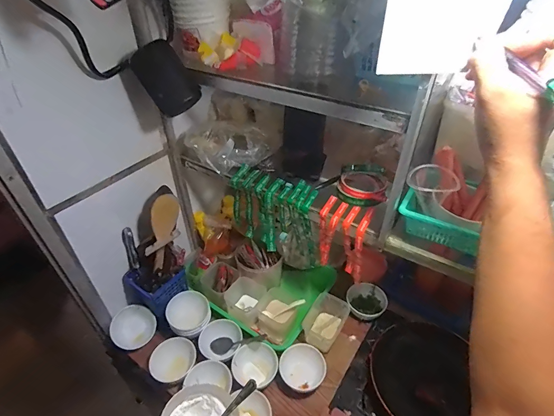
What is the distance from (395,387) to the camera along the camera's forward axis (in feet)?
2.166

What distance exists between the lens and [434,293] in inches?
29.89

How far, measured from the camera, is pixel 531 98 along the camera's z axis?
274 millimetres

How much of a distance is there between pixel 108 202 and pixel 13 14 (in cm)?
32.7

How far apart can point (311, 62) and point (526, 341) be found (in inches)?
17.77

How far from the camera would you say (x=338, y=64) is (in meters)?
0.514

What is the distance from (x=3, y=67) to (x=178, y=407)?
0.517 m

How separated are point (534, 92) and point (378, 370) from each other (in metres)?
0.620

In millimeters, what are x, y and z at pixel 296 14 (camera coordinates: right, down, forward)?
(29, -287, 479)

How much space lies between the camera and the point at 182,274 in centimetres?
72.5

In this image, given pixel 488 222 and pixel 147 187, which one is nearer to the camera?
pixel 488 222

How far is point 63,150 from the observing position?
60.6cm

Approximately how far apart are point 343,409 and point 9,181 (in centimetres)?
68.9

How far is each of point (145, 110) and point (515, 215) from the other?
59.5cm

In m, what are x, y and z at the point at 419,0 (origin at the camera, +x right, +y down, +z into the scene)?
(0.134, -0.194, 0.303)

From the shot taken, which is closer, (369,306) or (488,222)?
(488,222)

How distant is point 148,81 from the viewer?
519 millimetres

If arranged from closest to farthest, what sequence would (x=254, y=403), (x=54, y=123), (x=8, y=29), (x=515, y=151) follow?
(x=515, y=151) < (x=8, y=29) < (x=54, y=123) < (x=254, y=403)

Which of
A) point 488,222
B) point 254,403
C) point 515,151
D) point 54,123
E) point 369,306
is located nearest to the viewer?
point 515,151

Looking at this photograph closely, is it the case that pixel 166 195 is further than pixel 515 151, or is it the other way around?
pixel 166 195

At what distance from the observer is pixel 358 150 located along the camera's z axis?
66.3 cm

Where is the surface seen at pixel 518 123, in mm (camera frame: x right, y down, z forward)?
(212, -74, 283)

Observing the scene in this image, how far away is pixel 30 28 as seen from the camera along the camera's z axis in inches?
16.53
